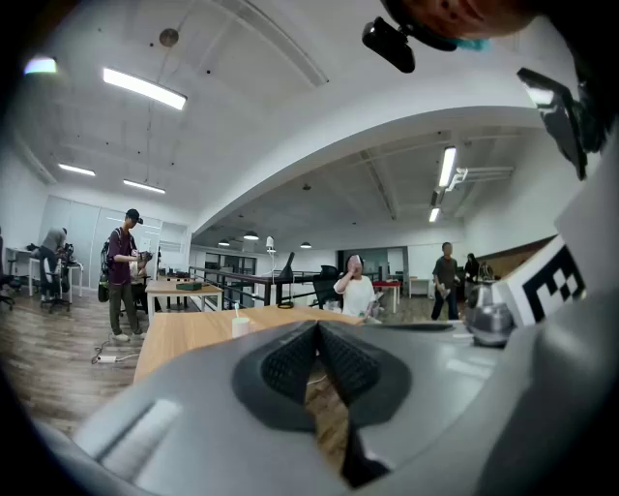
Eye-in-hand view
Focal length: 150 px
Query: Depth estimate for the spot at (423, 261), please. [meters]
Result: Around 4.919 m.
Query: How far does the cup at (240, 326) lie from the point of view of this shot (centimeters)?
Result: Around 57.1 cm.
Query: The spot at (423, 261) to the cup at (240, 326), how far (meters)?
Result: Around 6.386 m.
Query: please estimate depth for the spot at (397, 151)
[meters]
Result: Around 2.070 m.
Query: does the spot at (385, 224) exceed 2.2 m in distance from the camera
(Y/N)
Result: Y.
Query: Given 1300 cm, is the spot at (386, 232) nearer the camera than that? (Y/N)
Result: Y.
